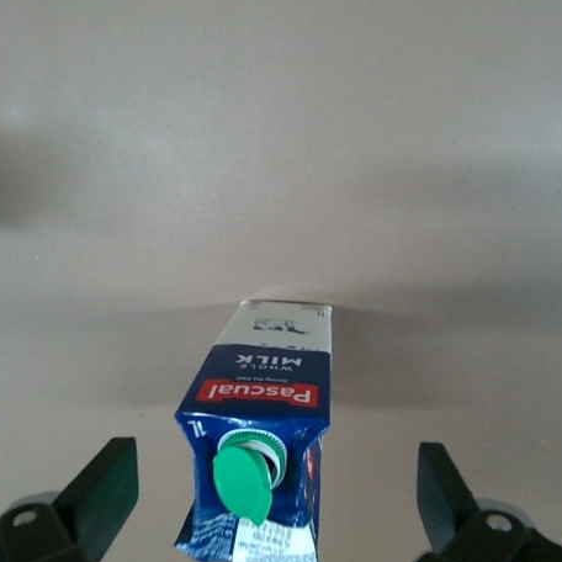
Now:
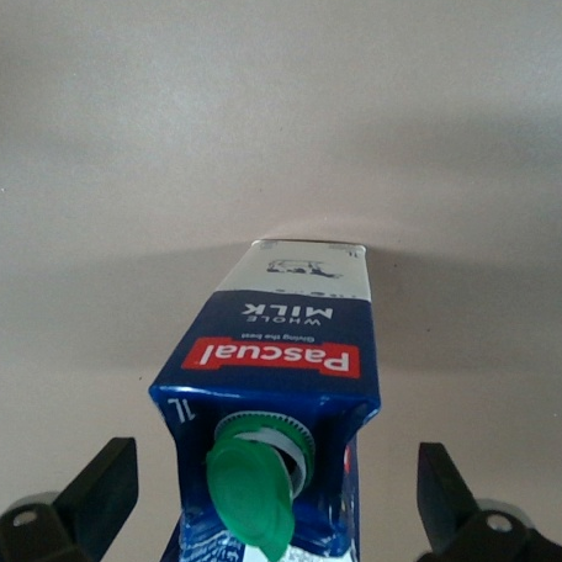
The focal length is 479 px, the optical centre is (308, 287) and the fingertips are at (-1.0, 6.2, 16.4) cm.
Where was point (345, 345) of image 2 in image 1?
[309, 385]
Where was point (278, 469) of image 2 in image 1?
[263, 467]
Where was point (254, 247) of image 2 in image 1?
[242, 306]
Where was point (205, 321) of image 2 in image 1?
[209, 367]
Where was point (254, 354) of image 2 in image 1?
[245, 391]
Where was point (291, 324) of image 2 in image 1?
[271, 370]
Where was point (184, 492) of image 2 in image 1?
[197, 485]
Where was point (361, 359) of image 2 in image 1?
[319, 394]
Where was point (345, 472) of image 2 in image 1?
[309, 473]
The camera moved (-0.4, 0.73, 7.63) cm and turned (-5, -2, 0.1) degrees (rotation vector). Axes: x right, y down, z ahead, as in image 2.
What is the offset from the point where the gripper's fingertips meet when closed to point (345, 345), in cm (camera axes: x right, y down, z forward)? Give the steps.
Match in image 1: (309, 385)
Lens distortion: small
Corrected for the turn = (309, 385) rotated by (5, 2, -0.1) degrees = (326, 342)
Parallax in x = 326 - 345 = -19 px
Pixels from centre = 326 - 308 = 18 px
Depth = (focal length × move right - pixels from centre × move ahead) / parallax = (479 × (-0.4) - 18 × 7.63) / (-19) = (-191.6 - 137.34) / (-19) = -328.94 / (-19) = 17.3 cm
Right of the camera = (x - centre x) × depth / focal length = (345 - 308) × 17.3 / 479 = 1.3 cm
Down from the camera = (y - centre y) × depth / focal length = (345 - 287) × 17.3 / 479 = 2.1 cm
From the fingertips = (right, down, depth) - fingertips = (1.3, 2.1, 17.3) - (-1.0, 6.2, 16.4) = (2.3, -4.1, 0.9) cm
Between the fingers? no
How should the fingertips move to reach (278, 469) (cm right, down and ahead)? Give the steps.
Match in image 1: (263, 467)
Lens distortion: small
Corrected for the turn = (263, 467) rotated by (5, 2, -0.1) degrees = (281, 420)
Parallax in y = 420 - 469 = -49 px
Pixels from centre = 420 - 287 = 133 px
Depth = (focal length × move down - pixels from centre × move ahead) / parallax = (479 × 0.73 - 133 × 7.63) / (-49) = (349.67 - 1014.79) / (-49) = -665.12 / (-49) = 13.6 cm
Right of the camera = (x - centre x) × depth / focal length = (278 - 308) × 13.6 / 479 = -0.9 cm
Down from the camera = (y - centre y) × depth / focal length = (469 - 287) × 13.6 / 479 = 5.2 cm
From the fingertips = (right, down, depth) - fingertips = (-0.9, 5.2, 13.6) - (-1.0, 6.2, 16.4) = (0.1, -1.0, -2.8) cm
Between the fingers? maybe
